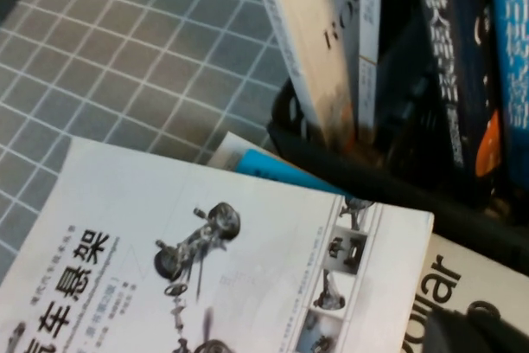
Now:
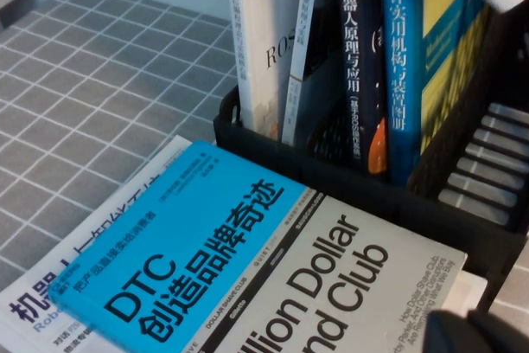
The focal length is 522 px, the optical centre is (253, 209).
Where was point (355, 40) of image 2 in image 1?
[448, 42]
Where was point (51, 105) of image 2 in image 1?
[94, 82]
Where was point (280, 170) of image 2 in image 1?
[354, 185]
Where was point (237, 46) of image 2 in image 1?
[280, 40]
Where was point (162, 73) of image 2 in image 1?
[210, 19]
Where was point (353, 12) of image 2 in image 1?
[441, 9]
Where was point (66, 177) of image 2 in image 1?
hidden
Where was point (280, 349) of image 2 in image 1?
out of view
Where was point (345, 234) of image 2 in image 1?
[442, 286]
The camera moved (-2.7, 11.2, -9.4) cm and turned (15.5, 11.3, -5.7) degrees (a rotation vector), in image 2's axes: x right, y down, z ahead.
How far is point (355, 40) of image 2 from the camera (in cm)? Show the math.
In image 1: (448, 42)
Lens distortion: small
Without the rotation = (448, 42) rotated by (-15.5, -11.3, 5.7) degrees = (339, 207)
Shift in y = 207 - 40 = 167 px
Pixels from centre = 207 - 209 = -2 px
Depth = (focal length × move down - pixels from centre × move ahead) / shift = (522 × 11.2 - (-2) × (-9.4)) / 167 = (5846.4 - 18.8) / 167 = 5827.6 / 167 = 34.9 cm
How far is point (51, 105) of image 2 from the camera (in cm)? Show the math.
In image 1: (94, 82)
Lens distortion: small
Without the rotation = (94, 82) rotated by (-15.5, -11.3, 5.7) degrees = (-12, 200)
Shift in y = 200 - 105 = 95 px
Pixels from centre = 200 - 209 = -9 px
Depth = (focal length × move down - pixels from centre × move ahead) / shift = (522 × 11.2 - (-9) × (-9.4)) / 95 = (5846.4 - 84.6) / 95 = 5761.8 / 95 = 60.7 cm
